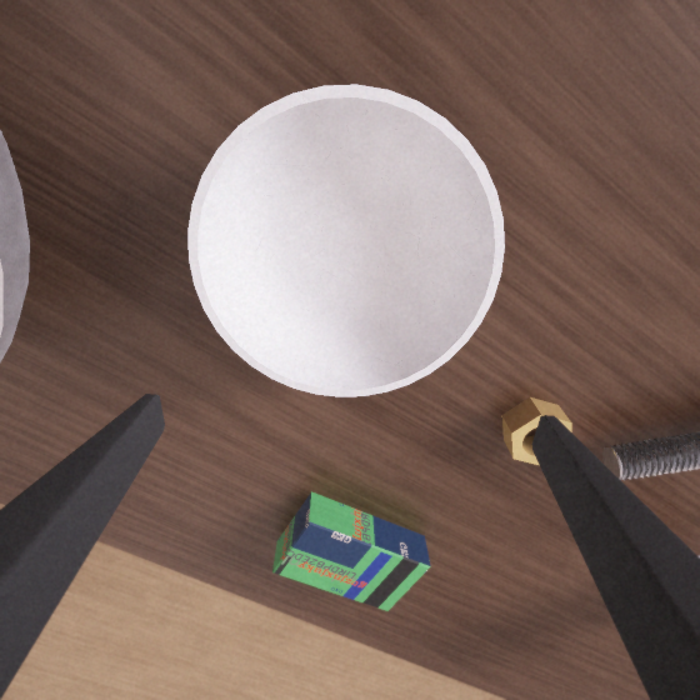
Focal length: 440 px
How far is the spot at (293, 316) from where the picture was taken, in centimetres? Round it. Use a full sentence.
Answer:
The scene depth at the spot at (293, 316) is 17 cm.
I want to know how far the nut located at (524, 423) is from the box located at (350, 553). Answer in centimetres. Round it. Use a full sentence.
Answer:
Going straight from the nut located at (524, 423) to the box located at (350, 553) covers 10 cm.
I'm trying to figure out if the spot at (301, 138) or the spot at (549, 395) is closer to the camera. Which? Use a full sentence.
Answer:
In the comparison between the spot at (301, 138) and the spot at (549, 395), the closer to the camera is the spot at (301, 138).
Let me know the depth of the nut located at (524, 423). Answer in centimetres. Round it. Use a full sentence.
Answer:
From where the picture was taken, the nut located at (524, 423) is about 19 cm away.
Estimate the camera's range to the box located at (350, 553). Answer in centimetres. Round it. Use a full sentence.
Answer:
In camera coordinates, the box located at (350, 553) has a depth of 22 cm.
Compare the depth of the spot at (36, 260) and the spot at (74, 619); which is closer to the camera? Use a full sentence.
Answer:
Comparing the spot at (36, 260) with the spot at (74, 619), the nearer to the camera is the spot at (36, 260).
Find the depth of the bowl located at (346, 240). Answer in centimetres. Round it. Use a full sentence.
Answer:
Seen from the camera, the bowl located at (346, 240) lies at a depth of 16 cm.
